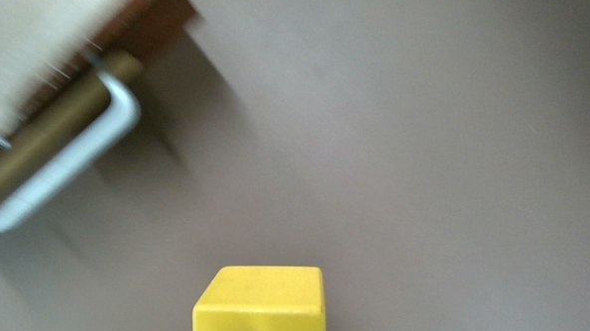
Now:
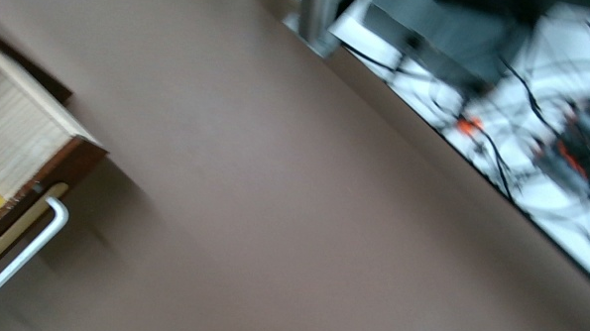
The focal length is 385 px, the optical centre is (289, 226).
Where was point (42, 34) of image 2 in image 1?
out of view
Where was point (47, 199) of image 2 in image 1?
[108, 81]
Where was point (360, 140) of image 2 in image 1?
[566, 49]
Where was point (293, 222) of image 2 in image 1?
[439, 162]
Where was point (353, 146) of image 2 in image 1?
[553, 58]
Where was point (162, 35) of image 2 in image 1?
out of view
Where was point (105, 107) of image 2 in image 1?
out of view
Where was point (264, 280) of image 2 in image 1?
[384, 238]
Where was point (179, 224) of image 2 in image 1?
[279, 145]
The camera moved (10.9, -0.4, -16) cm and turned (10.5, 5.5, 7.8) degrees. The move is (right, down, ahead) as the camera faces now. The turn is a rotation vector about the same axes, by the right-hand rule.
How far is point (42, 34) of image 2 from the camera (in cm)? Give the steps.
Match in image 1: out of view, so can't triangulate
Depth by eye ≈ 59.5 cm
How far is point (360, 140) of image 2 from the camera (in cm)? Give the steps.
Match in image 1: (566, 49)
Lens distortion: small
Corrected for the turn = (566, 49) rotated by (-10.5, -5.5, -7.8) degrees = (479, 107)
Disparity in x = 479 - 360 = 119 px
Pixels from centre = 479 - 289 = 190 px
Depth = (focal length × move right - pixels from centre × move ahead) / disparity = (385 × 10.9 - 190 × (-16)) / 119 = (4196.5 - (-3040)) / 119 = 7236.5 / 119 = 60.8 cm
